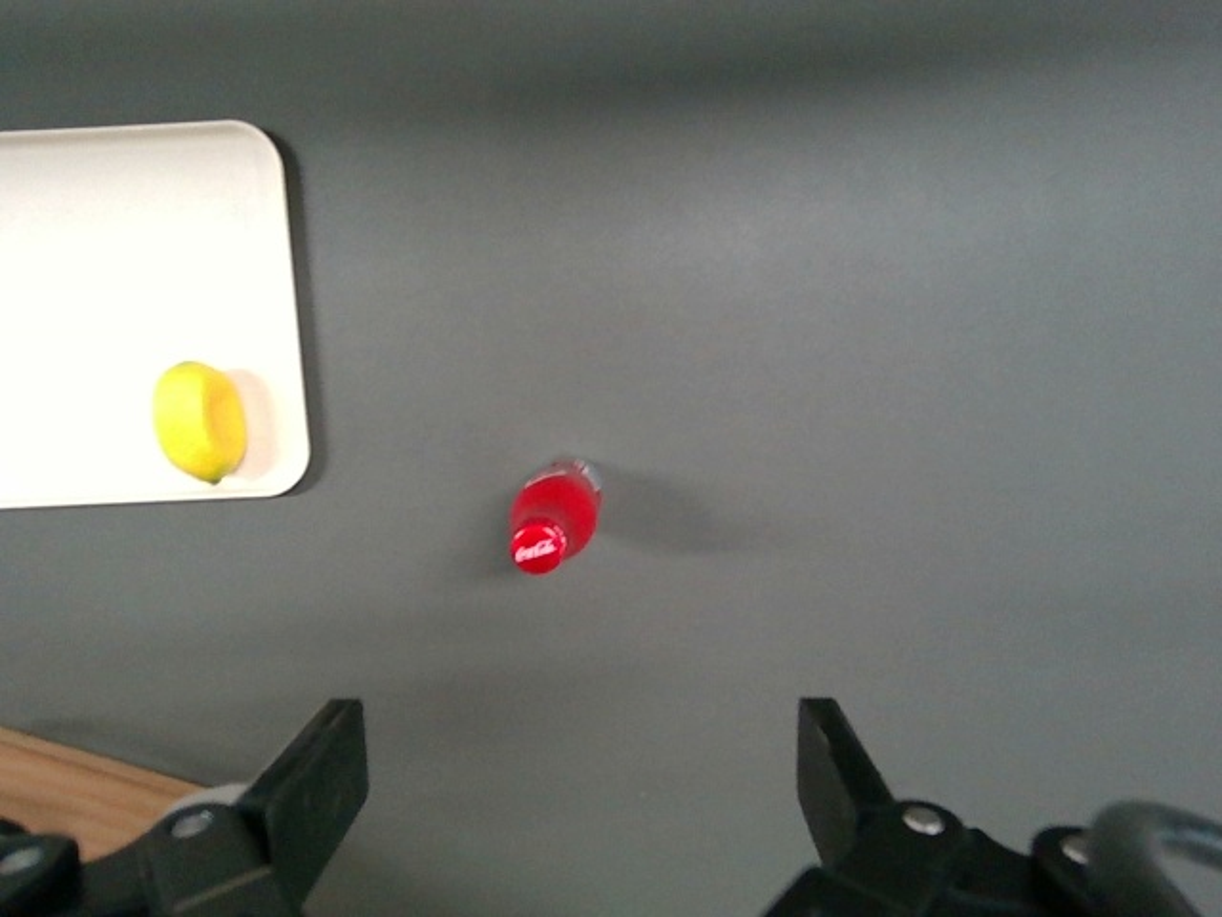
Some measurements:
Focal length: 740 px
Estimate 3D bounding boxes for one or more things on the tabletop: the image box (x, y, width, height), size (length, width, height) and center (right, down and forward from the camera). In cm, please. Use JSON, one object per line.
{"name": "red coca-cola bottle", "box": [510, 458, 91, 117], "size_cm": [4.7, 4.4, 15.5], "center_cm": [-3.1, 2.9, 47.0]}

